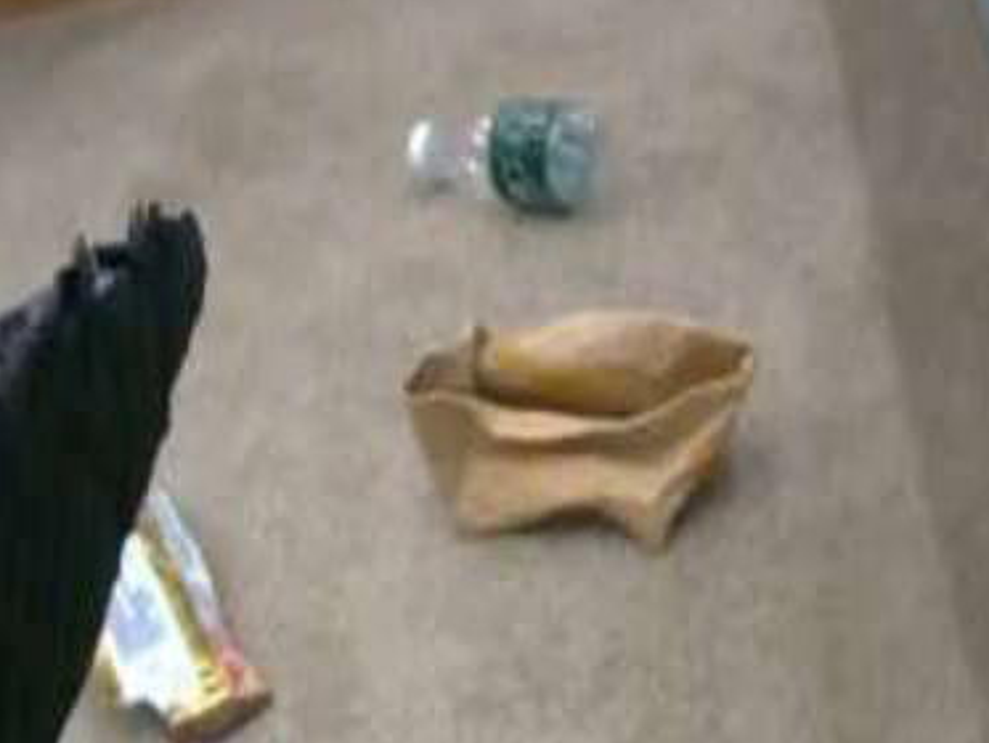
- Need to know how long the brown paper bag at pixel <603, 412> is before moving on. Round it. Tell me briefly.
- 17 centimeters or so.
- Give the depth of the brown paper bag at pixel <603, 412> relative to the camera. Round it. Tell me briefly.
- Somewhere near 71 centimeters.
